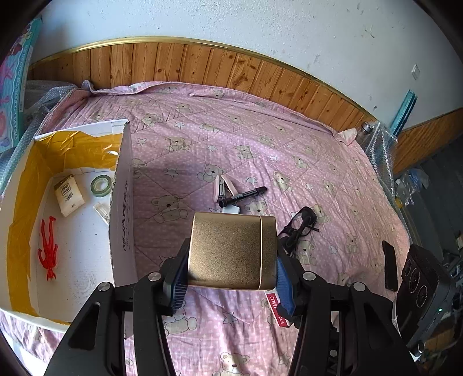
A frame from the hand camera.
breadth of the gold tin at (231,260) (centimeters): 5.1
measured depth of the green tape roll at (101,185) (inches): 11.1
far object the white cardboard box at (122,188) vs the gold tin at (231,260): white cardboard box
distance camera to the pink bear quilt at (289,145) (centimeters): 56.8
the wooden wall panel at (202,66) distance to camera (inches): 19.7
